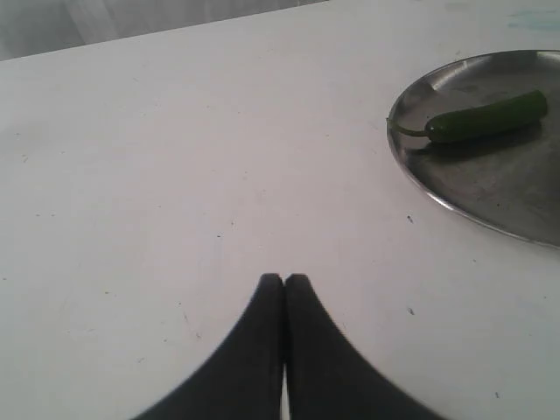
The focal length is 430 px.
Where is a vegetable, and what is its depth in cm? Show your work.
Position in the image: (523, 109)
Edge pixels: (466, 109), (472, 138)
Apparent size = sqrt((472 - 466)^2 + (138 - 109)^2) = 30 px
Physical size ≈ 2.3 cm
Distance from the camera = focal length * physical size / apparent size = 430 * 2.3 / 30 = 33.0 cm
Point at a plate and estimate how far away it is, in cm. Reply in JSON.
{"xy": [499, 181], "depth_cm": 31.3}
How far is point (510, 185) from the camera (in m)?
0.31
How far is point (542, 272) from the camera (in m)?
0.25
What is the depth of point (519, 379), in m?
0.21
